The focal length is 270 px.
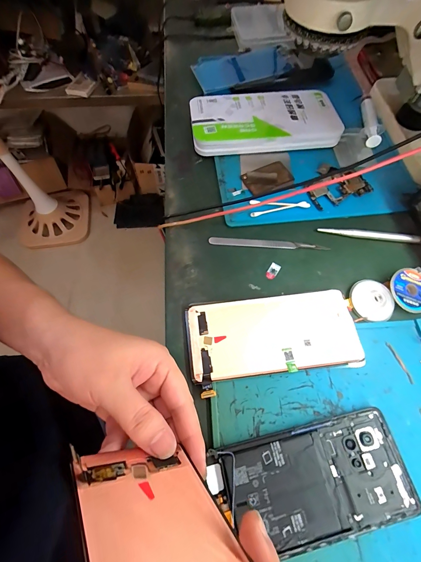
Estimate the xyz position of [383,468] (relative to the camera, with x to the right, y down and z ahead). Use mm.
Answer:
(135, 146, 208)

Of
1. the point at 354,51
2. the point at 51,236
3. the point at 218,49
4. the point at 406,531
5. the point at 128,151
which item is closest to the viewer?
the point at 406,531

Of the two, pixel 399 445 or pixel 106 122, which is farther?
pixel 106 122

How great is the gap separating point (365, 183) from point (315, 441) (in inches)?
11.62

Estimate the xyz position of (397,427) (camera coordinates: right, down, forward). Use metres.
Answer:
(0.159, 0.124, 0.225)

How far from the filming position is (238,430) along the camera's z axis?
0.733 feet

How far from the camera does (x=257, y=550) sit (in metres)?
0.131

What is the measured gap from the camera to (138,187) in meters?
1.220

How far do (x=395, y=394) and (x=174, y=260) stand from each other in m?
0.244

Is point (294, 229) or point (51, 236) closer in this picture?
point (294, 229)

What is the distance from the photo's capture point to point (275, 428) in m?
0.225

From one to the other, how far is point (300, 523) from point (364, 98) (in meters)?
0.507

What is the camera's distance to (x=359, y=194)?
1.080ft

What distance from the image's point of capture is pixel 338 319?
26.3cm

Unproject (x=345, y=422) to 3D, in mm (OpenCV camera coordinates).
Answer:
(113, 118, 222)

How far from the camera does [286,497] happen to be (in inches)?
7.85

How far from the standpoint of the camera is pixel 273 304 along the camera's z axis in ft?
0.882

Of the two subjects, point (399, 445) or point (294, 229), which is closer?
point (399, 445)

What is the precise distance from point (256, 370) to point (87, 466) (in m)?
0.145

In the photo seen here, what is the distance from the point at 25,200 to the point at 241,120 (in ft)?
4.011

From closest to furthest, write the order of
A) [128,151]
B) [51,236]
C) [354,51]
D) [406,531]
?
[406,531] → [354,51] → [51,236] → [128,151]

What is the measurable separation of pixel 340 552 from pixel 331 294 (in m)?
0.202

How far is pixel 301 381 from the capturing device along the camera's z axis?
0.241m
